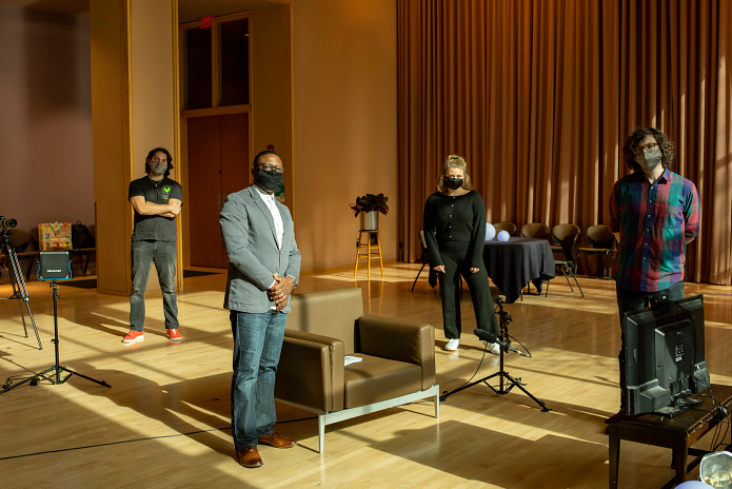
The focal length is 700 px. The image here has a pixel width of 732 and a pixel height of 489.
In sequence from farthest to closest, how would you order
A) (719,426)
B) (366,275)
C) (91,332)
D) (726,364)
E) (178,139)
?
(366,275), (178,139), (91,332), (726,364), (719,426)

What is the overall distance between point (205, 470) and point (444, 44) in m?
11.1

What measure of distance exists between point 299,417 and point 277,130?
8.19 metres

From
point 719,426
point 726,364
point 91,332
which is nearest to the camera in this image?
point 719,426

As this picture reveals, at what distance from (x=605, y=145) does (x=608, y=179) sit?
547 mm

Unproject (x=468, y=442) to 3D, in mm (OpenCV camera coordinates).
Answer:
(577, 1115, 3954)

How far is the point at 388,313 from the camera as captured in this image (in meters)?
8.12

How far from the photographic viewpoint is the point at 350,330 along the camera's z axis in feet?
15.1

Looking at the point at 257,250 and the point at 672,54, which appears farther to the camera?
the point at 672,54

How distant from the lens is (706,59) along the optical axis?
33.6ft

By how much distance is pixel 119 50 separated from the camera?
9.47 m

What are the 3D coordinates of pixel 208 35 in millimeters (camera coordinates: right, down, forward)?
(-2868, -3794, 12805)

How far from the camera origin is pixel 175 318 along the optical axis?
267 inches

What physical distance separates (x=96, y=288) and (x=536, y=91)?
7.79 metres

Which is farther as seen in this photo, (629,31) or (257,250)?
(629,31)

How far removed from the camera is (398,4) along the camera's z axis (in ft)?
45.7

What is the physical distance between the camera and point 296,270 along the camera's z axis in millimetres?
3837

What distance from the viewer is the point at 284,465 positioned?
11.9 feet

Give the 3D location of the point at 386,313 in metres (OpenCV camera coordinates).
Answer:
(0.23, 0.80, 8.13)

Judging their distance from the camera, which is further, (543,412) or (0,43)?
(0,43)

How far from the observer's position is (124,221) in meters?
9.50

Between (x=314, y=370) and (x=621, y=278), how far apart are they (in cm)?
174

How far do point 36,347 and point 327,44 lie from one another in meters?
7.85
